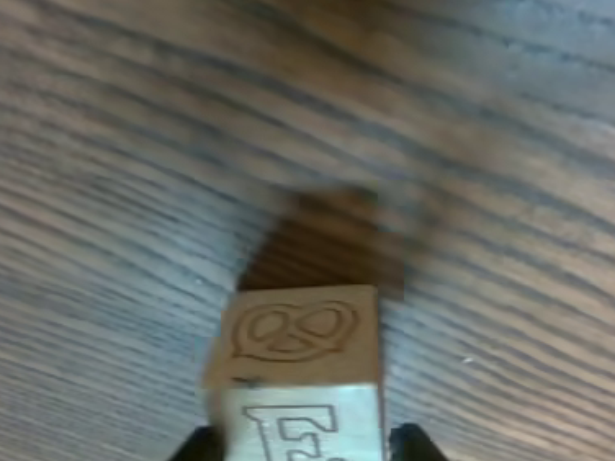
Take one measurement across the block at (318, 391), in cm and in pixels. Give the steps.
Actual span ≈ 2.8 cm
Endpoints: (208, 394), (380, 390)
Span in pixels = √((380 - 208)² + (394 - 390)²) = 172 px
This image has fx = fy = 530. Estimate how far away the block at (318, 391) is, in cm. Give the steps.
Distance from the camera = focal length × actual span / span in pixels = 530 × 2.8 / 172 = 8.6 cm
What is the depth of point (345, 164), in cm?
9.7
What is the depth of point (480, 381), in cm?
12.0
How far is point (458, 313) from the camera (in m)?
0.11
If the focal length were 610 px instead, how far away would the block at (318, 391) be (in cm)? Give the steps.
Distance from the camera = focal length × actual span / span in pixels = 610 × 2.8 / 172 = 9.9 cm
